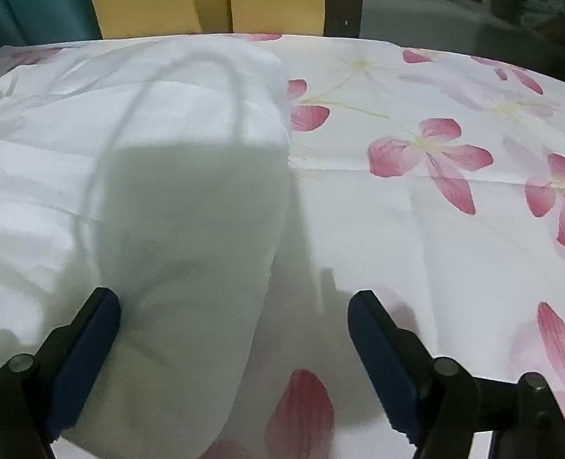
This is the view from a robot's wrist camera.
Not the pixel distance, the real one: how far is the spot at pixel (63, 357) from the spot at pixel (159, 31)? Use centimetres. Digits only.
36.1

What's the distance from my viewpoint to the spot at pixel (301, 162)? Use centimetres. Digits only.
19.9

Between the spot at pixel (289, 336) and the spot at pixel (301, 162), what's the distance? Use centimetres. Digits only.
10.3

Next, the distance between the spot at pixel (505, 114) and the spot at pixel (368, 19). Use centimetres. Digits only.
27.1

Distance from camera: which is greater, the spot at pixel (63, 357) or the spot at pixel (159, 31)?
spot at pixel (159, 31)

